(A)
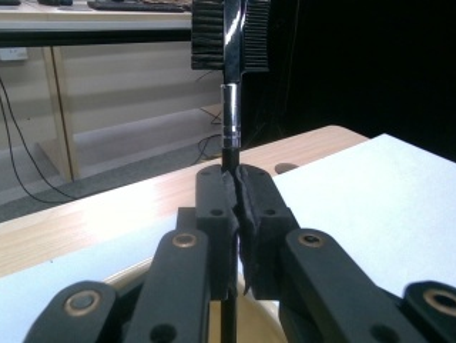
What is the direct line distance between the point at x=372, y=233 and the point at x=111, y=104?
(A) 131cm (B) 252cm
A
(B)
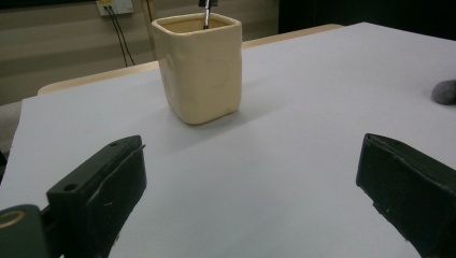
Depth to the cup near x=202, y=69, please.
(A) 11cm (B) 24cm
B
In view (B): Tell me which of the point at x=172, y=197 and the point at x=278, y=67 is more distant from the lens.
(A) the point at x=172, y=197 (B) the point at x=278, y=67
B
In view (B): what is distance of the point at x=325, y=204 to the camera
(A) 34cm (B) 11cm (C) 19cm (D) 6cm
C
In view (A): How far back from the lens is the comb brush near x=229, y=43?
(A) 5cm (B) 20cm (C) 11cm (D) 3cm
C
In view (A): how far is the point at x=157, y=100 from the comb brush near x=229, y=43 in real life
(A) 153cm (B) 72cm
A
